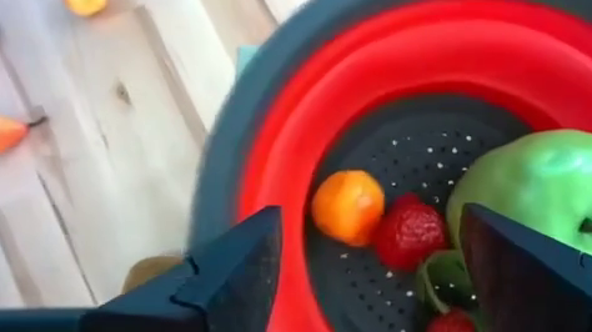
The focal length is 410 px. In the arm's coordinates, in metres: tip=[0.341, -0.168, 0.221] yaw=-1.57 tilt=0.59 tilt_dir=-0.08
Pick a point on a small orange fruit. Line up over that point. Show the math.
Small orange fruit: at (347, 206)
Where the gripper would land: (359, 235)
Error right in the picture: about -0.005 m
Error up in the picture: about 0.012 m
Picture right, in the arm's axes = (cos(yaw), sin(yaw)) = (cos(-1.57), sin(-1.57)) = (0.001, -1.000)
Picture up, in the arm's axes = (-sin(yaw), cos(yaw)) = (1.000, 0.001)
Move = error right * picture right + error up * picture up = -0.005 * (0.001, -1.000) + 0.012 * (1.000, 0.001) = (0.012, 0.005) m
Target = tip + move = (0.341, -0.168) + (0.012, 0.005) = (0.353, -0.163) m
Distance to move = sqrt(0.012^2 + 0.005^2) = 0.013 m
Lined up before the move (within 0.02 m)? 0.013 < 0.02, so yes
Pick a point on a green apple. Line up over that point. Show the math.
Green apple: at (563, 202)
Where the gripper would land: (359, 235)
Error right in the picture: about 0.064 m
Error up in the picture: about 0.009 m
Picture right, in the arm's axes = (cos(yaw), sin(yaw)) = (cos(-1.57), sin(-1.57)) = (0.001, -1.000)
Picture up, in the arm's axes = (-sin(yaw), cos(yaw)) = (1.000, 0.001)
Move = error right * picture right + error up * picture up = 0.064 * (0.001, -1.000) + 0.009 * (1.000, 0.001) = (0.009, -0.064) m
Target = tip + move = (0.341, -0.168) + (0.009, -0.064) = (0.350, -0.232) m
Distance to move = sqrt(0.009^2 + (-0.064)^2) = 0.065 m
Lined up before the move (within 0.02 m)? 0.065 >= 0.02, so no
